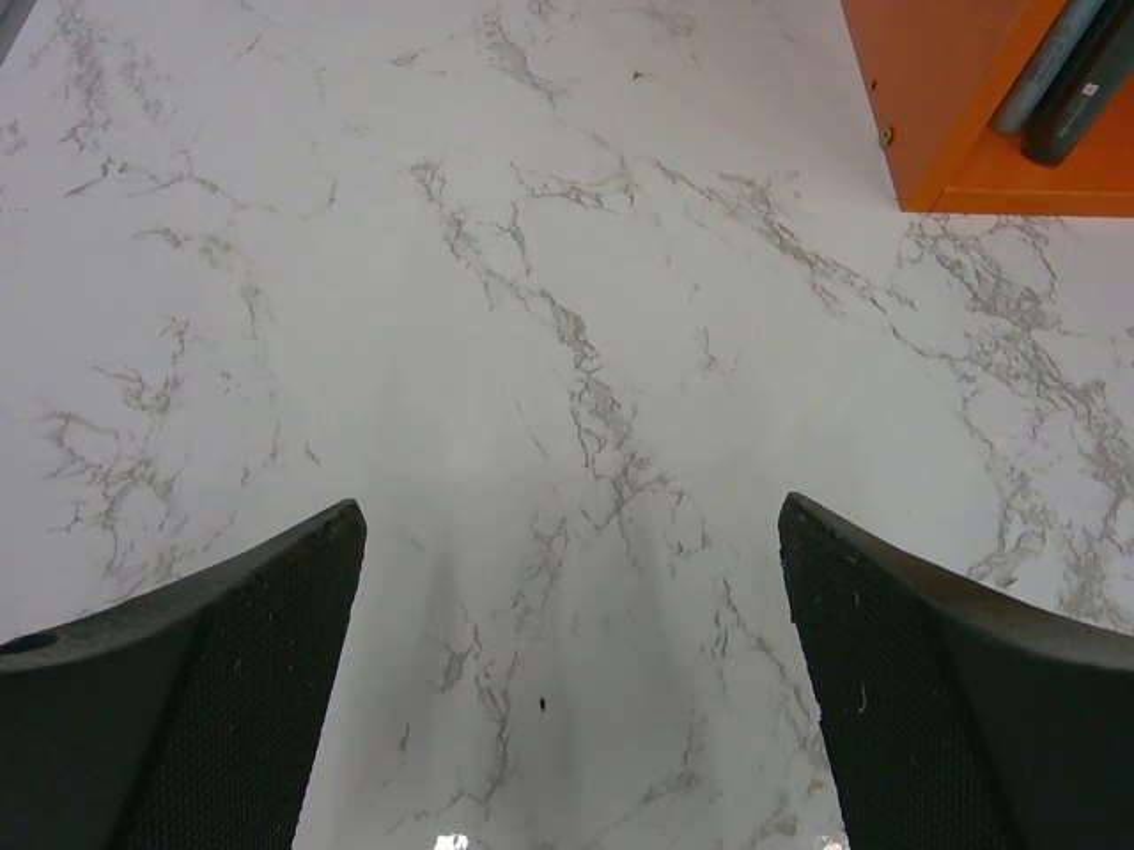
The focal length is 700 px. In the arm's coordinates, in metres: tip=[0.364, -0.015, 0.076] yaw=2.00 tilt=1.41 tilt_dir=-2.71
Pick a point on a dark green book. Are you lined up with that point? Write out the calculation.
Dark green book: at (1101, 62)
Spot straight below the gripper: (571, 600)
Offset right in the picture ≈ 0.186 m
Offset up in the picture ≈ 0.172 m
Picture right, in the arm's axes = (cos(yaw), sin(yaw)) = (cos(2.00), sin(2.00)) = (-0.416, 0.909)
Picture up, in the arm's axes = (-sin(yaw), cos(yaw)) = (-0.909, -0.416)
Move = offset right · picture right + offset up · picture up = 0.186 · (-0.416, 0.909) + 0.172 · (-0.909, -0.416) = (-0.234, 0.098) m
New position = tip + move = (0.364, -0.015) + (-0.234, 0.098) = (0.130, 0.083) m
Length of the move = √((-0.234)² + 0.098²) = 0.254 m
Lined up (within 0.02 m)? 0.254 ≥ 0.02, so no
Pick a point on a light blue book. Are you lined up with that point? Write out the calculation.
Light blue book: at (1037, 84)
Spot straight below the gripper: (571, 600)
Offset right in the picture ≈ 0.178 m
Offset up in the picture ≈ 0.185 m
Picture right, in the arm's axes = (cos(yaw), sin(yaw)) = (cos(2.00), sin(2.00)) = (-0.416, 0.909)
Picture up, in the arm's axes = (-sin(yaw), cos(yaw)) = (-0.909, -0.416)
Move = offset right · picture right + offset up · picture up = 0.178 · (-0.416, 0.909) + 0.185 · (-0.909, -0.416) = (-0.242, 0.085) m
New position = tip + move = (0.364, -0.015) + (-0.242, 0.085) = (0.122, 0.070) m
Length of the move = √((-0.242)² + 0.085²) = 0.256 m
Lined up (within 0.02 m)? 0.256 ≥ 0.02, so no
